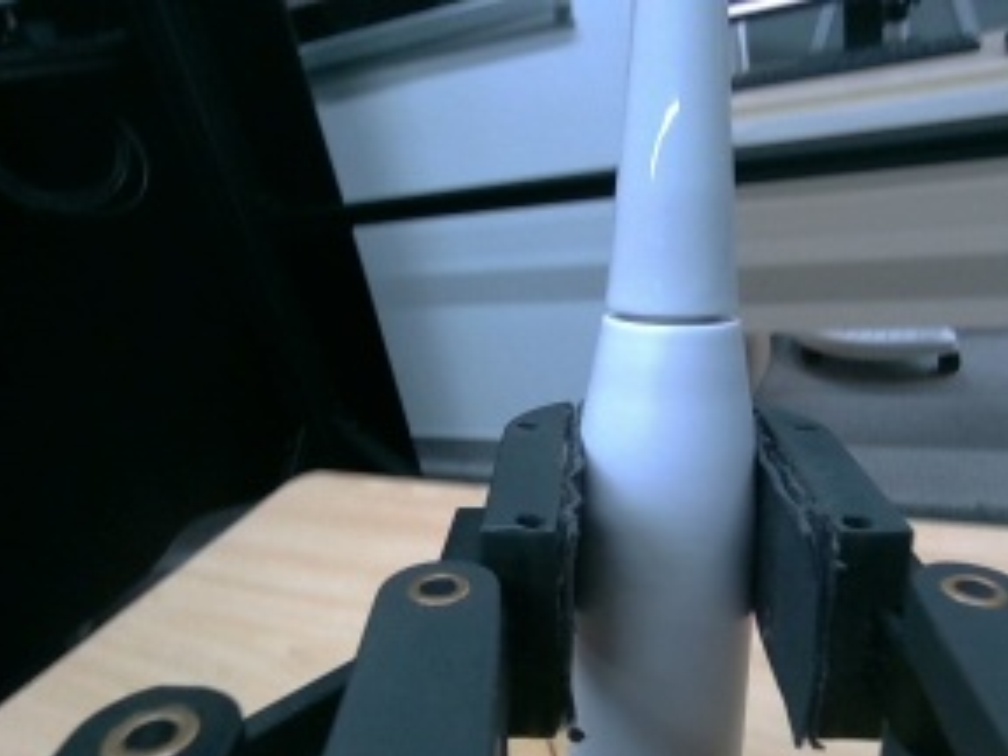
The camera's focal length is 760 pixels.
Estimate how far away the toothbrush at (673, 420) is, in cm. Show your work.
Physical size ≈ 2.1 cm
Opposite edges: (584, 418), (751, 423)
Size in pixels = √((751 − 584)² + (423 − 418)²) = 167 px
Depth = focal length × physical size / size in pixels = 760 × 2.1 / 167 = 9.6 cm
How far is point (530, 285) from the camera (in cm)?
152.3
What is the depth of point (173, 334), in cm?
139.7
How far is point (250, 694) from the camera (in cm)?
42.6
